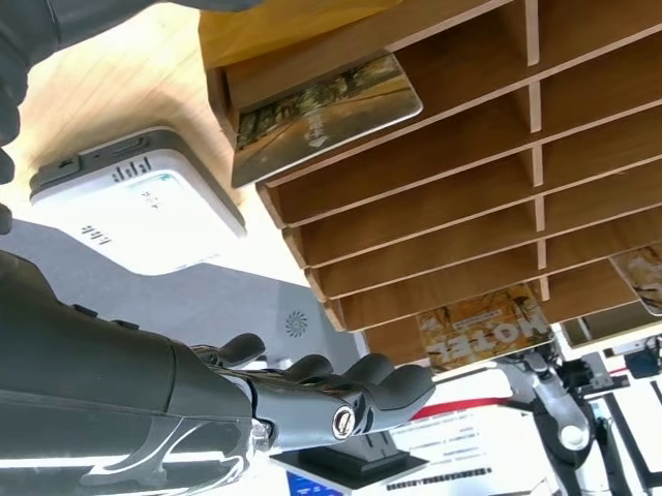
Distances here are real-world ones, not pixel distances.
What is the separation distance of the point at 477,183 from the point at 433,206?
0.069 feet

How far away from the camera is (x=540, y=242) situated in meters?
0.215

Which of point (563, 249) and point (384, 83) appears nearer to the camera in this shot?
point (384, 83)

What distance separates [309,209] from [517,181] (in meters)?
0.089

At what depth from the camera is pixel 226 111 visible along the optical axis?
0.506ft

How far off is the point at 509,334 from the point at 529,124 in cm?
9.8

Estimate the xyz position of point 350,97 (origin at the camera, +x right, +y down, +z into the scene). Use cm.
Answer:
(0.6, -4.5, 13.5)

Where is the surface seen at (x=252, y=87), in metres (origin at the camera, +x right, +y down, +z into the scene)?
(-0.027, -0.055, 0.152)

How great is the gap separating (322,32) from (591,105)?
0.341ft

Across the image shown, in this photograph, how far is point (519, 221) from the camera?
0.691 feet

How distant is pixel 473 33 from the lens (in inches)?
6.52

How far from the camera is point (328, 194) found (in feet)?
0.608

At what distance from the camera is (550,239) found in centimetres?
22.9

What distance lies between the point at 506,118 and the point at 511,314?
0.096 meters

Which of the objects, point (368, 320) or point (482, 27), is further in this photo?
point (368, 320)

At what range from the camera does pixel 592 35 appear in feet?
0.491

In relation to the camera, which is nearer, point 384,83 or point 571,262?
point 384,83

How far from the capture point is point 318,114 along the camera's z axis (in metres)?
0.136

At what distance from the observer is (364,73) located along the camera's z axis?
0.459 feet

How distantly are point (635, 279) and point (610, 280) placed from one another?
3.3cm

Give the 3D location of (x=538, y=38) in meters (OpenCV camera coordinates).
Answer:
(0.071, -0.072, 0.156)
